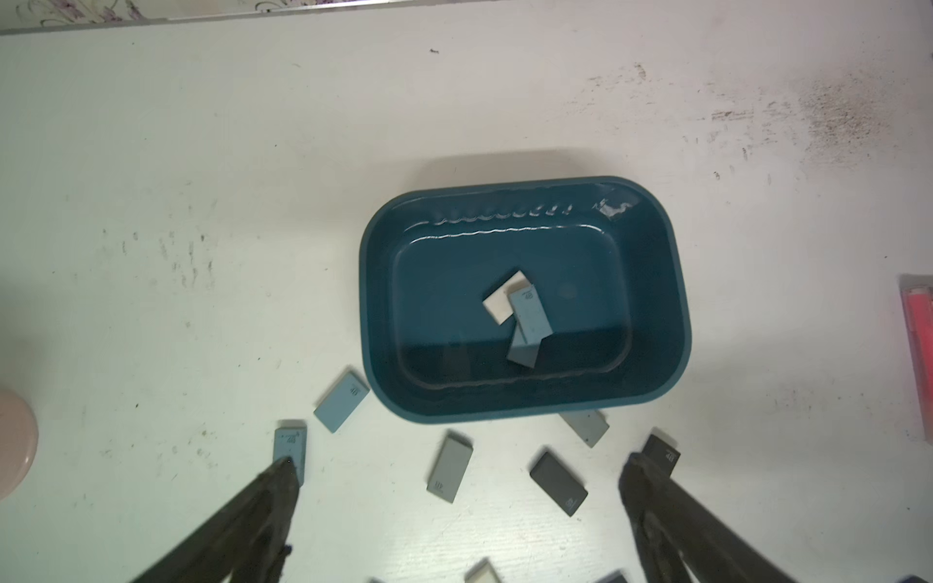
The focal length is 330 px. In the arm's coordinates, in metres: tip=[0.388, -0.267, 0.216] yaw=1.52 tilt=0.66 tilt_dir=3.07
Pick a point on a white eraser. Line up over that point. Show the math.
White eraser: at (498, 302)
Where the gripper would land: (458, 394)
Gap right in the picture ≈ 0.037 m
Gap up in the picture ≈ 0.075 m
Picture right, in the arm's axes = (cos(yaw), sin(yaw)) = (cos(1.52), sin(1.52)) = (0.051, 0.999)
Picture up, in the arm's axes = (-sin(yaw), cos(yaw)) = (-0.999, 0.051)
Move = gap right × picture right + gap up × picture up = 0.037 × (0.051, 0.999) + 0.075 × (-0.999, 0.051) = (-0.073, 0.041) m
Goal = tip + move = (0.388, -0.267) + (-0.073, 0.041) = (0.315, -0.226) m
Distance to move = √((-0.073)² + 0.041²) = 0.084 m
Lined up before the move (within 0.02 m)? 0.084 ≥ 0.02, so no
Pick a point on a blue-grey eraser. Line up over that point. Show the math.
Blue-grey eraser: at (530, 316)
Where the gripper would land: (458, 394)
Gap right in the picture ≈ 0.063 m
Gap up in the picture ≈ 0.062 m
Picture right, in the arm's axes = (cos(yaw), sin(yaw)) = (cos(1.52), sin(1.52)) = (0.051, 0.999)
Picture up, in the arm's axes = (-sin(yaw), cos(yaw)) = (-0.999, 0.051)
Move = gap right × picture right + gap up × picture up = 0.063 × (0.051, 0.999) + 0.062 × (-0.999, 0.051) = (-0.059, 0.066) m
Goal = tip + move = (0.388, -0.267) + (-0.059, 0.066) = (0.329, -0.201) m
Distance to move = √((-0.059)² + 0.066²) = 0.089 m
Lined up before the move (within 0.02 m)? 0.089 ≥ 0.02, so no
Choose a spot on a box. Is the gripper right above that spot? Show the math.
Box: at (376, 302)
Where the gripper would land: (458, 394)
Gap right in the picture ≈ -0.065 m
Gap up in the picture ≈ 0.071 m
Picture right, in the arm's axes = (cos(yaw), sin(yaw)) = (cos(1.52), sin(1.52)) = (0.051, 0.999)
Picture up, in the arm's axes = (-sin(yaw), cos(yaw)) = (-0.999, 0.051)
Move = gap right × picture right + gap up × picture up = -0.065 × (0.051, 0.999) + 0.071 × (-0.999, 0.051) = (-0.074, -0.061) m
Goal = tip + move = (0.388, -0.267) + (-0.074, -0.061) = (0.314, -0.328) m
Distance to move = √((-0.074)² + (-0.061)²) = 0.096 m
Lined up (within 0.02 m)? 0.096 ≥ 0.02, so no
